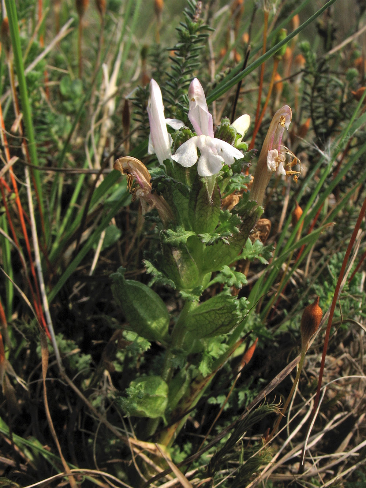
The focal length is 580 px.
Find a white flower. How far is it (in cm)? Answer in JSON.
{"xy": [203, 138], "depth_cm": 12.4}
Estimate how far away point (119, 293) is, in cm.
14.6
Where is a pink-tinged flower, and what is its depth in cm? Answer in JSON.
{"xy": [272, 153], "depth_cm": 13.3}
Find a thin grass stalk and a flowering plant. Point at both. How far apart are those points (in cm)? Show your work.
Thin grass stalk: at (41, 272), depth: about 17.0 cm
Flowering plant: at (194, 250), depth: about 14.1 cm
Gap across the image: about 4.5 cm
Depth gap = 17.0 - 14.1 = 2.9 cm
Total distance = sqrt(gap across the image^2 + depth gap^2) = sqrt(4.5^2 + 2.9^2) = 5.4 cm
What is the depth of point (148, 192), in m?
0.135
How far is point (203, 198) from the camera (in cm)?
12.9
